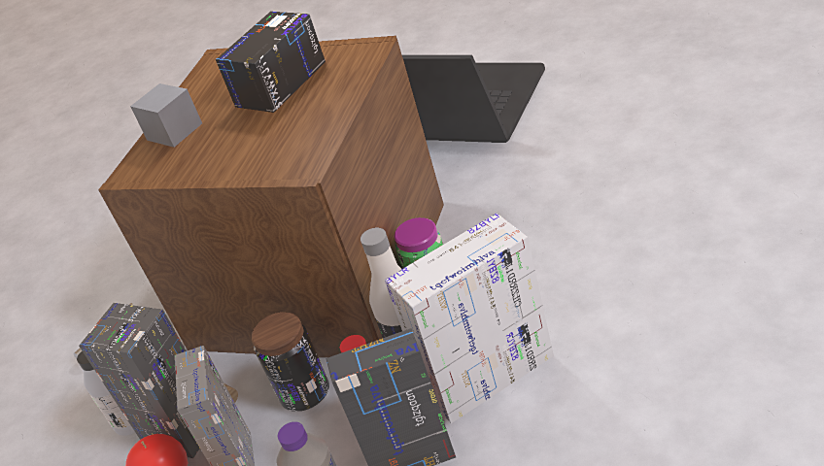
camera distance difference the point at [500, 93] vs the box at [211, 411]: 0.60 m
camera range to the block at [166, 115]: 1.24 m
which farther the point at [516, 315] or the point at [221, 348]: the point at [221, 348]
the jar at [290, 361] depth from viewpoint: 1.20 m
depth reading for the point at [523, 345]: 1.19 m
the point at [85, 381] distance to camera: 1.26 m
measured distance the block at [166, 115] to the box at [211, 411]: 0.38 m
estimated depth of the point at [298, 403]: 1.25 m
